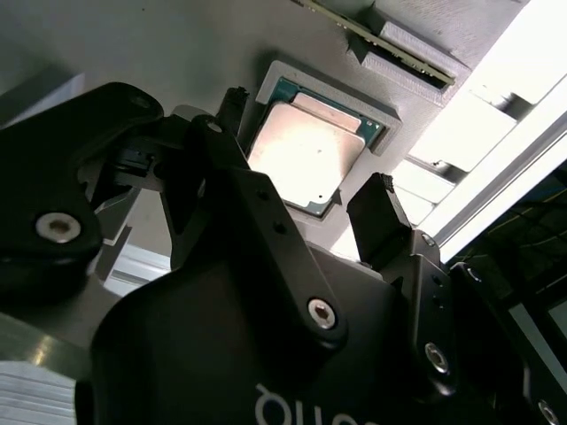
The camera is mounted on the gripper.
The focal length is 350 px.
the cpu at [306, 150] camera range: 147 millimeters
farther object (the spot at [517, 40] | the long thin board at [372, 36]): The spot at [517, 40]
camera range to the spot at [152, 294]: 64 millimeters
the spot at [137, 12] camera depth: 128 millimeters
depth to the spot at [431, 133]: 165 millimeters
